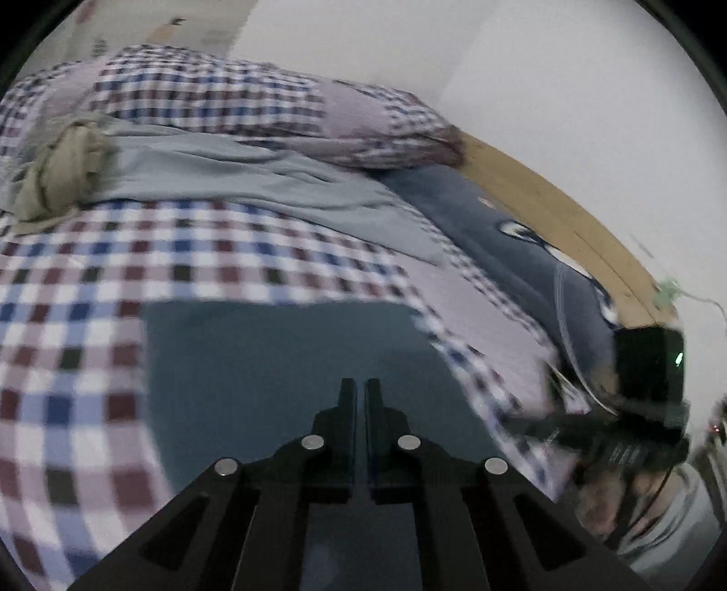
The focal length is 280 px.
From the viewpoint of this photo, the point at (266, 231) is 341 mm away.
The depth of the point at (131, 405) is 118 mm.
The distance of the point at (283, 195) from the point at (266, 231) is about 126 mm.
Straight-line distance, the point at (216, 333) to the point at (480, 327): 412 mm.
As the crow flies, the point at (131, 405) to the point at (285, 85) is 808 mm.
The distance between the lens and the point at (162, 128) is 420 mm.
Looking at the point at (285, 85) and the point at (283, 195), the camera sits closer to the point at (283, 195).
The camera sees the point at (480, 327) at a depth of 454 mm.
